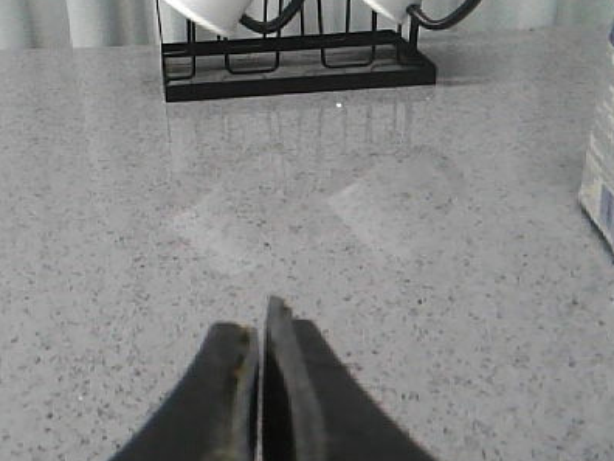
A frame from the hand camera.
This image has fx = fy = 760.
Query: Of the two, the point at column 478, row 84 and the point at column 193, row 350, which is closest to the camera?
Result: point at column 193, row 350
Query: Of the two, the point at column 213, row 132 and the point at column 206, row 354, which is closest to the camera?
Result: point at column 206, row 354
Query: Of the two, the point at column 338, row 207 and the point at column 200, row 444, which is closest to the camera?
Result: point at column 200, row 444
Query: distance camera the point at column 394, row 45
Measure in cm.
Result: 72
